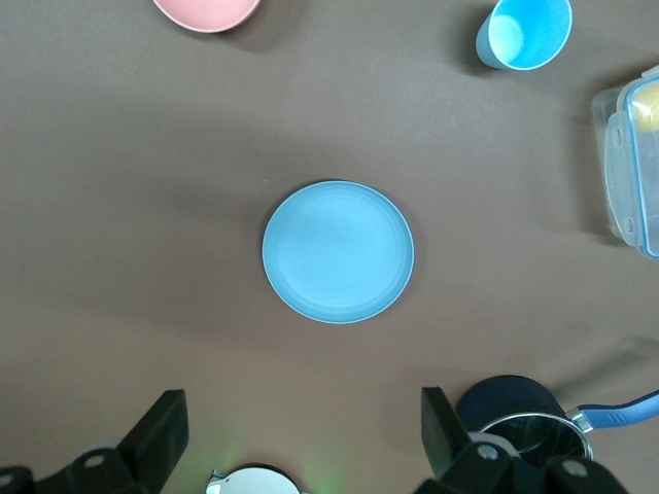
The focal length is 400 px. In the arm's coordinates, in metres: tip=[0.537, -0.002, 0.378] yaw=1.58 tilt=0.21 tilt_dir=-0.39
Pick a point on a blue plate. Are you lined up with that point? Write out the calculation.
Blue plate: pixel (337, 251)
Spot straight below the gripper: (344, 205)
Error right in the image ≈ -0.010 m
Error up in the image ≈ -0.064 m
Image right, in the arm's axes = (cos(yaw), sin(yaw)) = (cos(1.58), sin(1.58)) = (-0.009, 1.000)
Image up, in the arm's axes = (-sin(yaw), cos(yaw)) = (-1.000, -0.009)
Move = error right × image right + error up × image up = -0.010 × (-0.009, 1.000) + (-0.064) × (-1.000, -0.009) = (0.064, -0.009) m
Goal = tip + move = (0.537, -0.002) + (0.064, -0.009) = (0.601, -0.011) m
Distance to move = √(0.064² + (-0.009)²) = 0.065 m
Lined up (within 0.02 m)? 0.065 ≥ 0.02, so no
